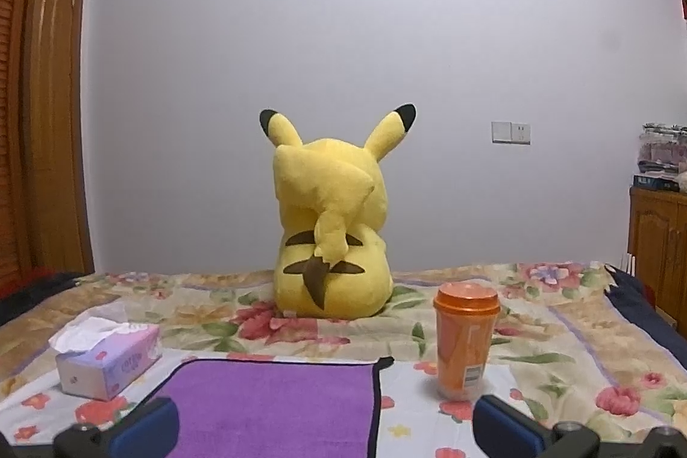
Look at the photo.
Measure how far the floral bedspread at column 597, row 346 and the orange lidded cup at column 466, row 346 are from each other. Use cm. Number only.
35.9
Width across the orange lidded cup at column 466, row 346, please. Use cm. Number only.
6.6
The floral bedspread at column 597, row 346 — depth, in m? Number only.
0.680
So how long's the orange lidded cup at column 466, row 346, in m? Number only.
0.151
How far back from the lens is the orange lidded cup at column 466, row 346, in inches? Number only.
19.8
